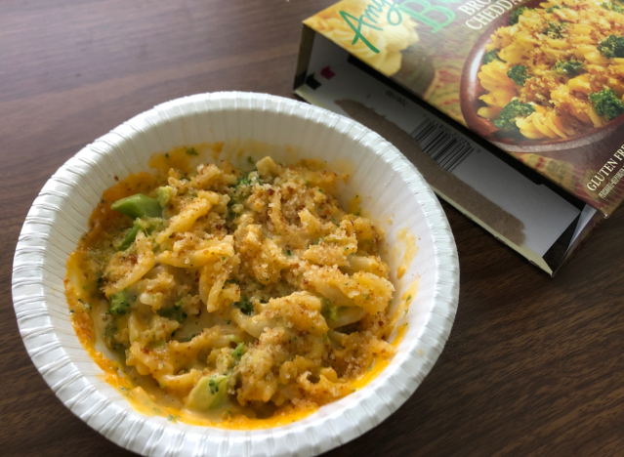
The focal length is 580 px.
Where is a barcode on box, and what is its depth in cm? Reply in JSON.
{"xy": [441, 144], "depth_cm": 25.4}
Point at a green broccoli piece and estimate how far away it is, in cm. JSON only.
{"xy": [138, 206], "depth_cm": 20.3}
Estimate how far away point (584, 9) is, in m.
0.25
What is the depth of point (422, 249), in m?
0.20
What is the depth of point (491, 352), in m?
0.21
